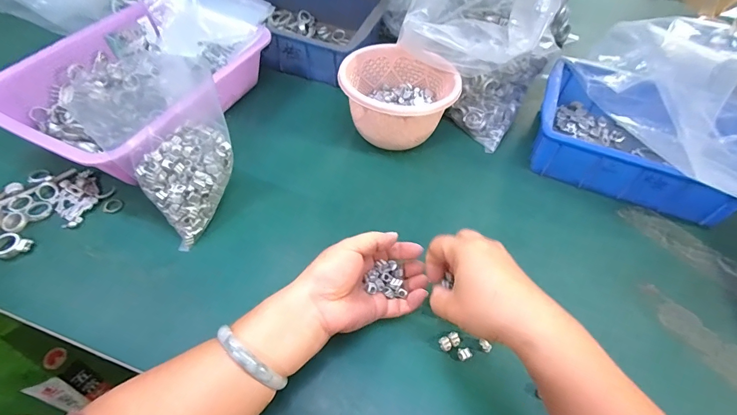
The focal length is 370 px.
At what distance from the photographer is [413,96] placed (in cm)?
50.3

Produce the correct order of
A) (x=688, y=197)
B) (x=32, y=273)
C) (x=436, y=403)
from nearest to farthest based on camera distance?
(x=436, y=403)
(x=32, y=273)
(x=688, y=197)

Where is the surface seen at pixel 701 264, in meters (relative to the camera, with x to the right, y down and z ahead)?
(0.372, 0.064, 0.413)

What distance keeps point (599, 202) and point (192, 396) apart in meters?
0.477

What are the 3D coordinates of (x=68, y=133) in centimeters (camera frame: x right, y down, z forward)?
(-35.8, -8.8, 44.1)

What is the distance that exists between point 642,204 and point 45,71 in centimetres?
74.6

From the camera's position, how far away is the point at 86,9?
608 millimetres

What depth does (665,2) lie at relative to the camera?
765 millimetres

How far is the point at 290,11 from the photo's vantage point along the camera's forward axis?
2.257 ft

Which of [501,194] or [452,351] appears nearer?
[452,351]

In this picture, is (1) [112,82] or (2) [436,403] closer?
(2) [436,403]

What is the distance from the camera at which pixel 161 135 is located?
0.388 meters

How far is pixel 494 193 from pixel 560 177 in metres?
0.091

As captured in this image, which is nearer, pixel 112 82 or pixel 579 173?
pixel 579 173

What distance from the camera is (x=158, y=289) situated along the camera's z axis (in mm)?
369

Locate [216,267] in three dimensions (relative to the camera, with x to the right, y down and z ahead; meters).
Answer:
(-0.161, 0.064, 0.391)

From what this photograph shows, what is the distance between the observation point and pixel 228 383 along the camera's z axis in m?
0.266

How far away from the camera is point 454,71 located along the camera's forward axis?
0.470m

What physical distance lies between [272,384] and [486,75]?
1.432ft

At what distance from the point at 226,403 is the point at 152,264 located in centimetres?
18.7

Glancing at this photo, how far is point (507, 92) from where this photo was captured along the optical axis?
51.9cm

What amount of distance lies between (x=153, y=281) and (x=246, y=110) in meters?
0.274

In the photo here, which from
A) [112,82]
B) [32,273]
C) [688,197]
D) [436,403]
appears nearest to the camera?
[436,403]
